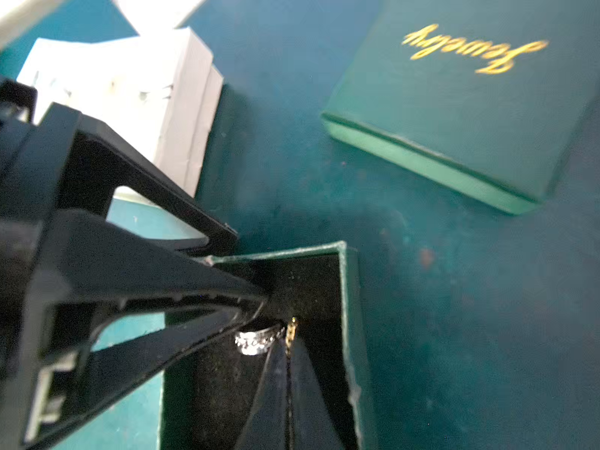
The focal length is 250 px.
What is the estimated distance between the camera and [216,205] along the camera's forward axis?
148 mm

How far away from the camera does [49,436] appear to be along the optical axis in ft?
0.195

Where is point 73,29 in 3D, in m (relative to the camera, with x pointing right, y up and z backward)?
(-0.245, 0.196, -0.247)

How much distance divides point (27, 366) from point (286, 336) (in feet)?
0.273

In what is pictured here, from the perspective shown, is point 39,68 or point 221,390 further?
point 39,68

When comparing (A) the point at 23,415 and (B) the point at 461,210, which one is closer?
(A) the point at 23,415

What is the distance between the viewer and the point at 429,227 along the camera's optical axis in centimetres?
11.2

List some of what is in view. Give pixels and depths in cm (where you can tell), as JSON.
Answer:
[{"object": "lid", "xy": [468, 116], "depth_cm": 9.7}, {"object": "box", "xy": [348, 311]}, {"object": "gold ring", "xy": [291, 331]}, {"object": "silver ring", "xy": [255, 340]}, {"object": "desk", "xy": [468, 311], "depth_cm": 10.3}]

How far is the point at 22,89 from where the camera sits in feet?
0.252

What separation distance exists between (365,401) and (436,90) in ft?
0.374

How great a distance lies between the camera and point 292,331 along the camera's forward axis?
11.3 cm

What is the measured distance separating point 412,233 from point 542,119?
0.054 m

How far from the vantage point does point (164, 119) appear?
0.124m

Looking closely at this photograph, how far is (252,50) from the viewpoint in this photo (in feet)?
0.529

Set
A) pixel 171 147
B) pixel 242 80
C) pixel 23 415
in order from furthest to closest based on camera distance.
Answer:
1. pixel 242 80
2. pixel 171 147
3. pixel 23 415

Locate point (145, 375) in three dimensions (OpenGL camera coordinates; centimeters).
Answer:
(-4.7, -4.3, -7.4)

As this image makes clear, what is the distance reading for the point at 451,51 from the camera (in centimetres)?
10.4

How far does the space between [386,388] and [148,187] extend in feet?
0.400
